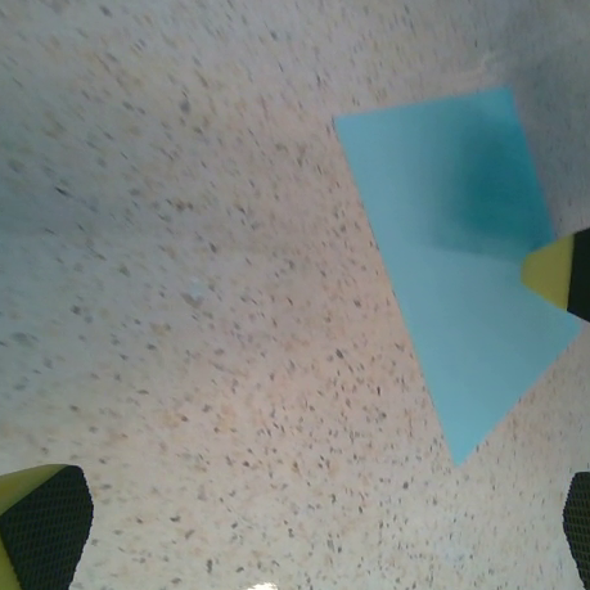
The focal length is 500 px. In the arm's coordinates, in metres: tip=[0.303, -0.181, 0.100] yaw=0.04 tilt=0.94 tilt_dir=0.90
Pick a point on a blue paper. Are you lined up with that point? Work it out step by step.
Blue paper: pixel (441, 167)
Going straight down, the gripper lands at: (139, 452)
Offset right in the picture ≈ 0.165 m
Offset up in the picture ≈ 0.150 m
Picture right, in the arm's axes = (cos(yaw), sin(yaw)) = (cos(0.04), sin(0.04)) = (0.999, 0.040)
Picture up, in the arm's axes = (-sin(yaw), cos(yaw)) = (-0.040, 0.999)
Move = offset right × picture right + offset up × picture up = 0.165 × (0.999, 0.040) + 0.150 × (-0.040, 0.999) = (0.159, 0.156) m
Target = tip + move = (0.303, -0.181) + (0.159, 0.156) = (0.462, -0.025) m
Length of the move = √(0.159² + 0.156²) = 0.223 m
Lined up (within 0.02 m)? 0.223 ≥ 0.02, so no
